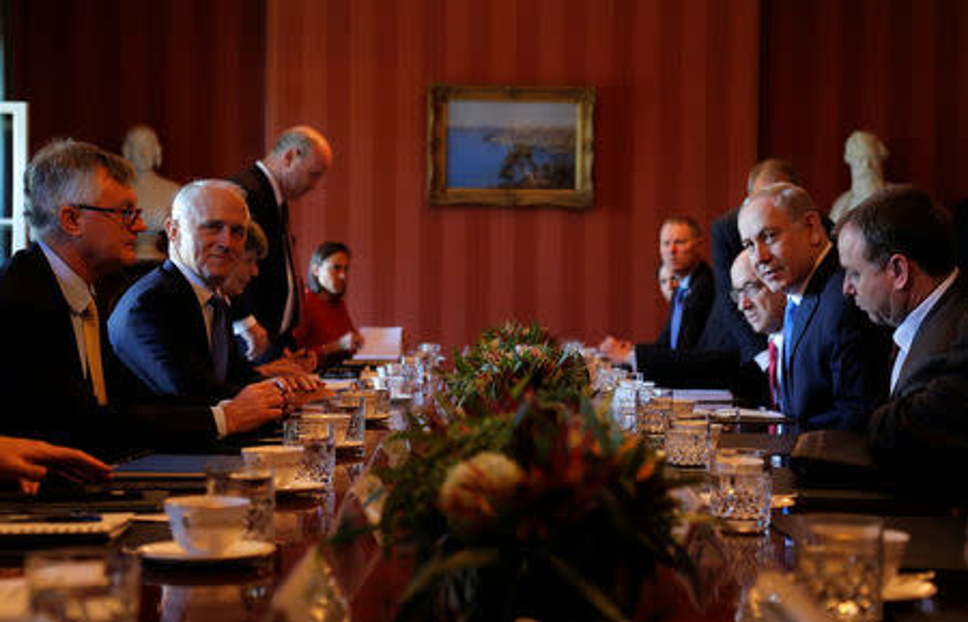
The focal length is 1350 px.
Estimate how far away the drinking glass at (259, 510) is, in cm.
182.7
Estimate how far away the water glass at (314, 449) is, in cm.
247.5
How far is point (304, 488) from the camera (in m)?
2.38
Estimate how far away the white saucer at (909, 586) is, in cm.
156.7
